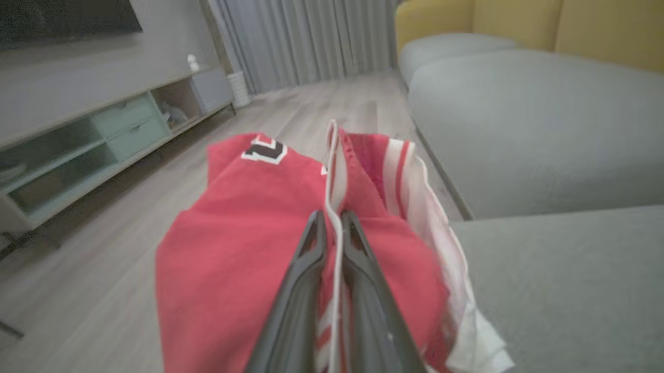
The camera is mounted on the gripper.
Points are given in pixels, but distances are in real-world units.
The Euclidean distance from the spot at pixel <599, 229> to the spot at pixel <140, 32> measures 2.7 m.
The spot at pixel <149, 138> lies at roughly 1.6 m from the camera.
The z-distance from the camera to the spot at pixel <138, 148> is 1.6 m.
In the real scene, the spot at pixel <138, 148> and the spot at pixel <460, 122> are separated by 1.8 m, point to point.
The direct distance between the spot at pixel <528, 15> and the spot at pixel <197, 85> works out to 2.3 m.
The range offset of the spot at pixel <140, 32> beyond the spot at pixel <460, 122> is 1.2 m.
